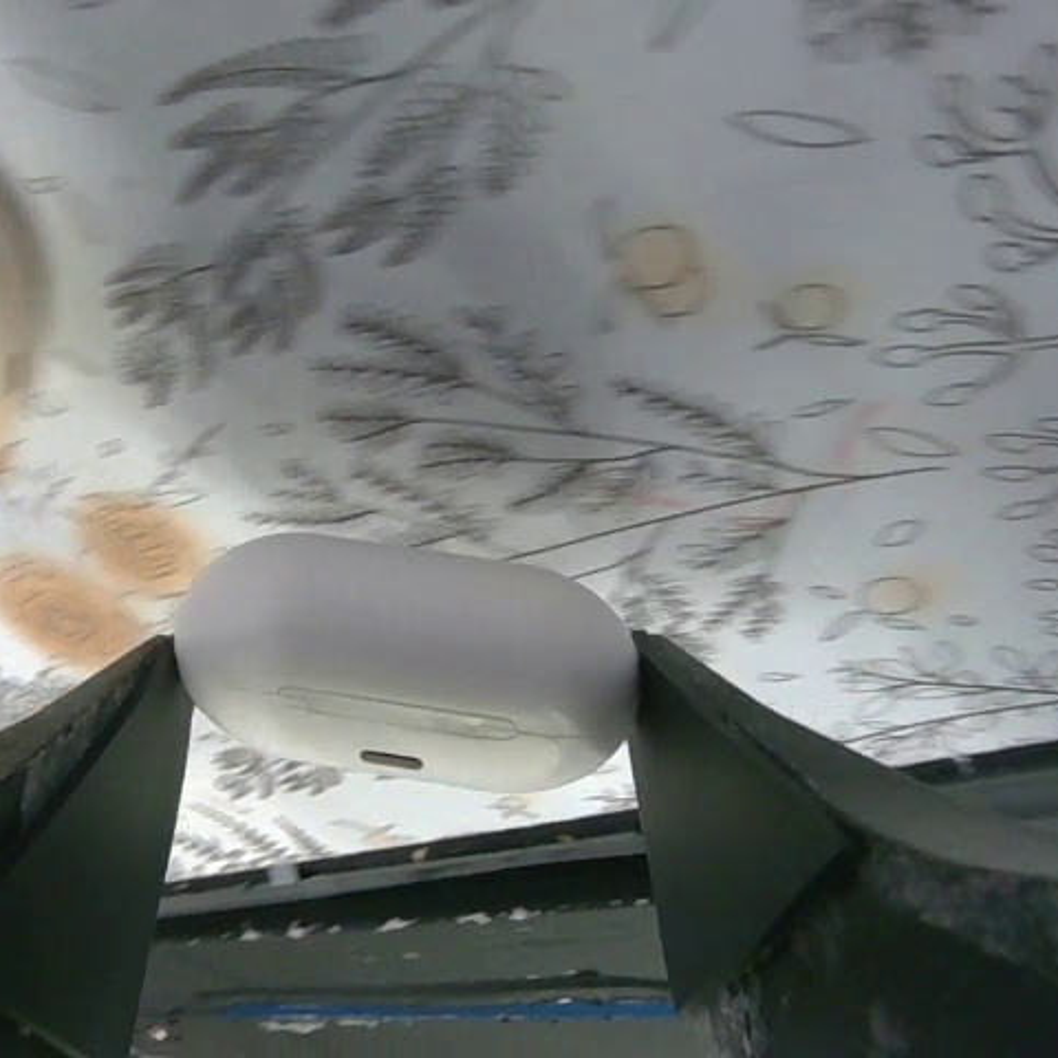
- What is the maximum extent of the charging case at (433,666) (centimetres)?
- ~6.3 cm
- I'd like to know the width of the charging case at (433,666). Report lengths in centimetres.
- ~3.2 cm
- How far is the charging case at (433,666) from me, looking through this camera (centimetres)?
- ~12.3 cm
